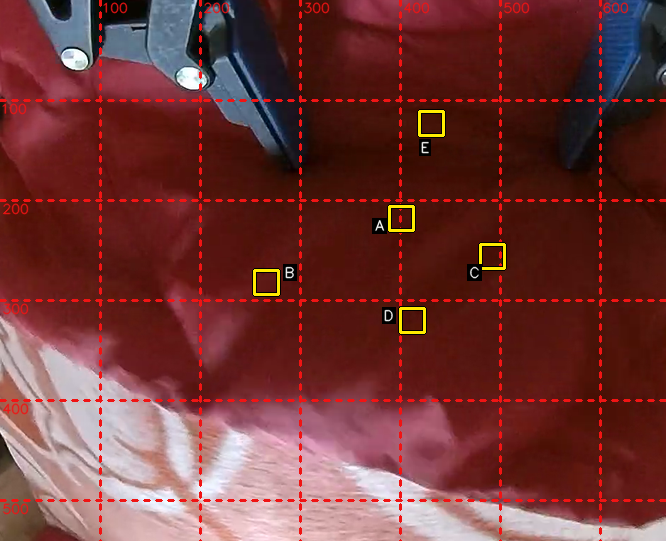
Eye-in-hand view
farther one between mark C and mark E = Mark E.
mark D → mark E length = 5.7 cm.
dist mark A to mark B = 3.6 cm.
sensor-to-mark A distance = 10.4 cm.
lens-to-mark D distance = 9.3 cm.
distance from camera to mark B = 10.7 cm.
